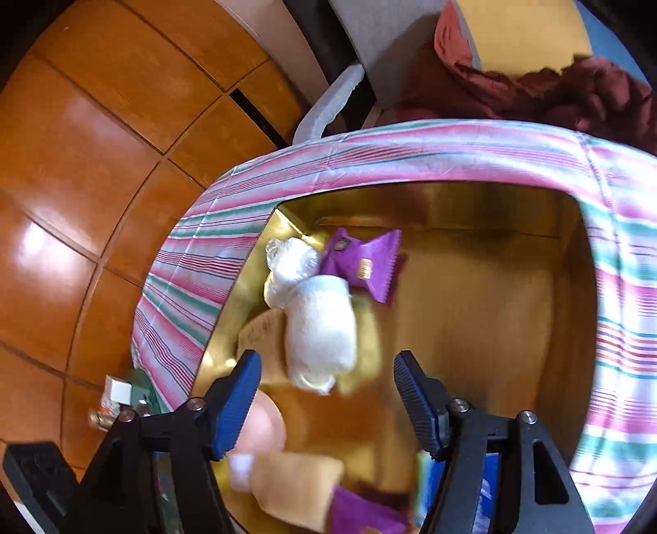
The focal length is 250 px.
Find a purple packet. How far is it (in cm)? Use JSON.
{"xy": [366, 264], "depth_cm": 17.5}
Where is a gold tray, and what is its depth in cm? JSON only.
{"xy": [491, 304], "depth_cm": 14.8}
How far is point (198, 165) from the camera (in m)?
0.73
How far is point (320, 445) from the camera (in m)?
0.17
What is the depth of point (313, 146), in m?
0.39
